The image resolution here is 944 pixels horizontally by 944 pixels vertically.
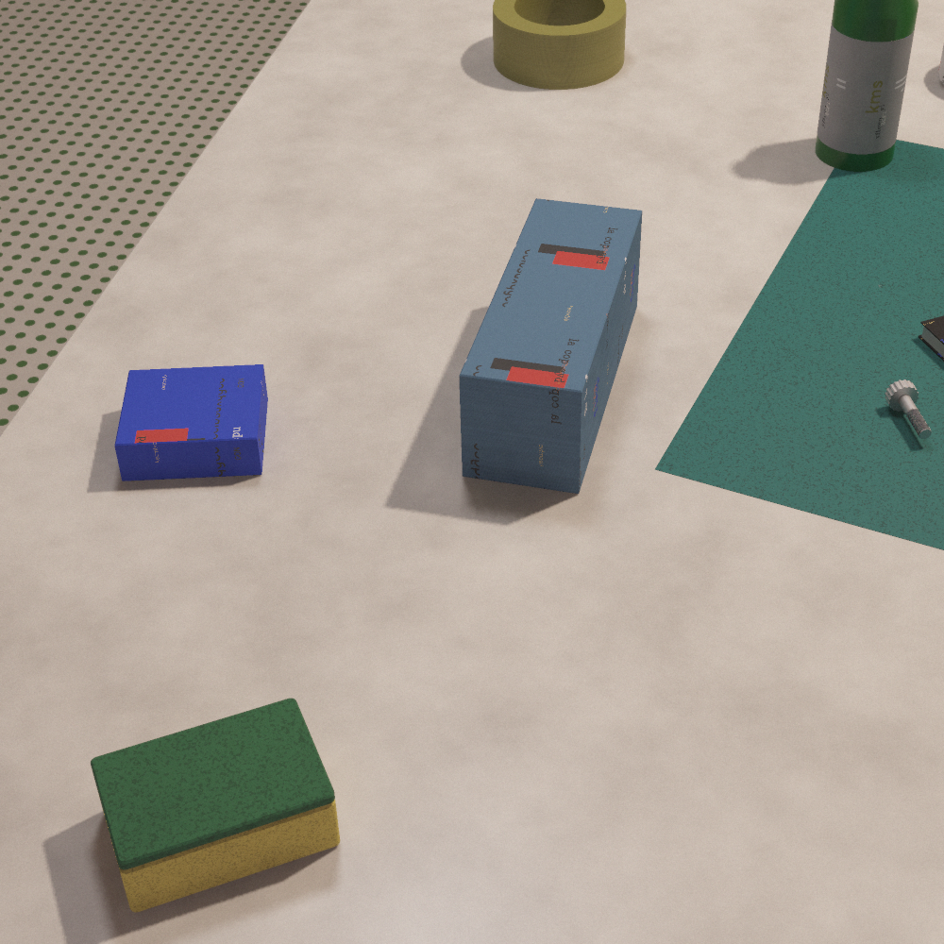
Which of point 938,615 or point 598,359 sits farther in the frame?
point 598,359

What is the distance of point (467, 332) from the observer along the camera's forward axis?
3.527 feet

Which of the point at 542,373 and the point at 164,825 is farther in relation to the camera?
the point at 542,373

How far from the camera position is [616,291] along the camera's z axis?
0.980m

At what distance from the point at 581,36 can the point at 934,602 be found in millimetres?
628

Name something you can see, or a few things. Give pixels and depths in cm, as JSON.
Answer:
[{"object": "box", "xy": [550, 346], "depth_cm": 93.1}]

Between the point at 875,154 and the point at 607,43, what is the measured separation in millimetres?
249

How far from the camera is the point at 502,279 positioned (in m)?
0.985

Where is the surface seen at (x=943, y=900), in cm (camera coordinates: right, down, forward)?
(21.4, 19.4, 73.0)

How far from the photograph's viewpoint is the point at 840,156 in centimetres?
122.0

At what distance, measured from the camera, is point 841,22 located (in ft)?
3.815

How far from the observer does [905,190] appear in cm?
120.2

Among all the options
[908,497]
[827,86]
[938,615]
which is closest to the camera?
[938,615]

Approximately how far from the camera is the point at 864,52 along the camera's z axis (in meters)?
1.163

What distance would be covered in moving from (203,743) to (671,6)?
3.074ft

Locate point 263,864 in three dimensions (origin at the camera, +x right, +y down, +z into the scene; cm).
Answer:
(-9.6, 18.1, 74.5)

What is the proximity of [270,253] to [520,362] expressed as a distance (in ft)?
1.004

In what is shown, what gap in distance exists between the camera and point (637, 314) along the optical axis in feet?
3.565
